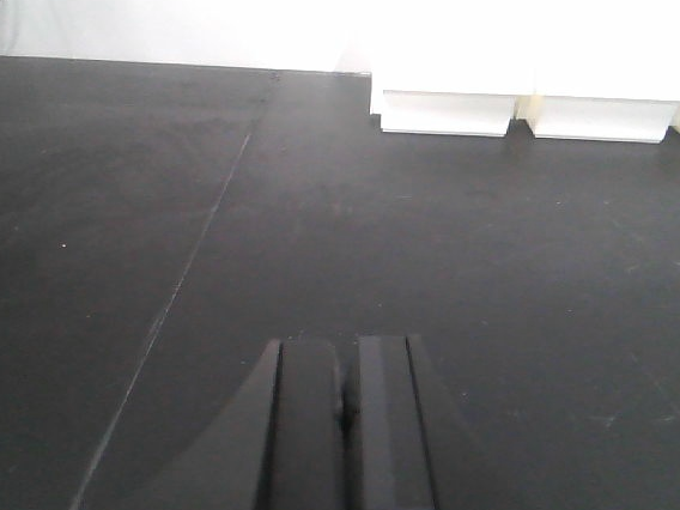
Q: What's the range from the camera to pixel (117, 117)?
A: about 62.7 centimetres
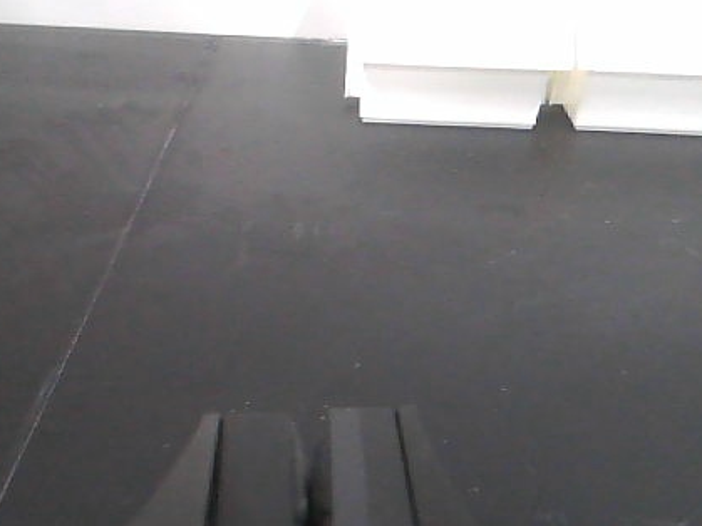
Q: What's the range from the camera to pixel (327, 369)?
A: about 37.5 centimetres
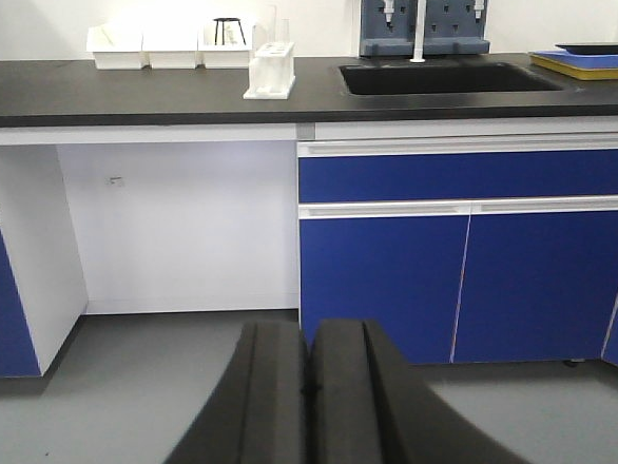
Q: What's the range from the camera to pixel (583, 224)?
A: about 119.7 centimetres
